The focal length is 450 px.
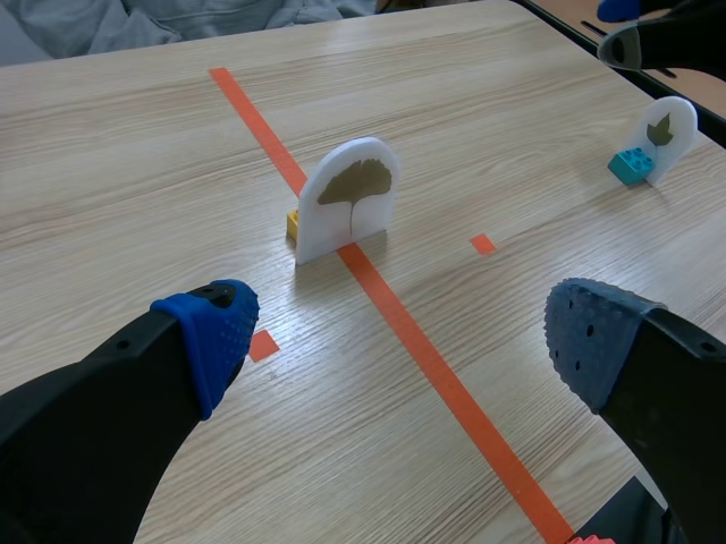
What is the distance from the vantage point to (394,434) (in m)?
0.295

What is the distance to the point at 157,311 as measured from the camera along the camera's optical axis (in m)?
0.094

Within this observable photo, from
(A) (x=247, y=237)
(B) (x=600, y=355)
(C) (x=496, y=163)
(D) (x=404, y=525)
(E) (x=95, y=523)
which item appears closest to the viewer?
(E) (x=95, y=523)

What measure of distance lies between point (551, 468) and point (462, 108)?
407mm

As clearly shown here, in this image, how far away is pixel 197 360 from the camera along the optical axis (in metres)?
0.095

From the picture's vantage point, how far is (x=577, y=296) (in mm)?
107

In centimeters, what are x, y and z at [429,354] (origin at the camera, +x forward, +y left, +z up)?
(33.4, -4.7, -5.4)

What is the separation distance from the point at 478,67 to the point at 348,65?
7.05 inches

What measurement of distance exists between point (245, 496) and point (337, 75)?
0.459 m

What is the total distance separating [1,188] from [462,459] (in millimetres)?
410

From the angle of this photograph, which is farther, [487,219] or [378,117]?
[378,117]

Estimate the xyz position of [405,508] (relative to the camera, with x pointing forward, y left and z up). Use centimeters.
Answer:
(27.0, -2.4, -13.9)

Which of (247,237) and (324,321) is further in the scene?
(247,237)

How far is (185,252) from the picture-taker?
0.349 metres

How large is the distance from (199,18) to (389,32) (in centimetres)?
27.8

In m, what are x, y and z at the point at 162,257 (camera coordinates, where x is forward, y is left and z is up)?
(0.343, 0.158, 0.018)

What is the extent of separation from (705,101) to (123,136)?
0.751 metres

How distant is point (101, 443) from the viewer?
71 millimetres

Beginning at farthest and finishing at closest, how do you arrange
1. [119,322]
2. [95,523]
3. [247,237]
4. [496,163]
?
[496,163] → [247,237] → [119,322] → [95,523]

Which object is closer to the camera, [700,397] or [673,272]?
[700,397]

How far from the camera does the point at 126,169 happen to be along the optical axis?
387mm

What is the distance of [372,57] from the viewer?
562 mm

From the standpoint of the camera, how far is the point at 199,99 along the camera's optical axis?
0.458 metres
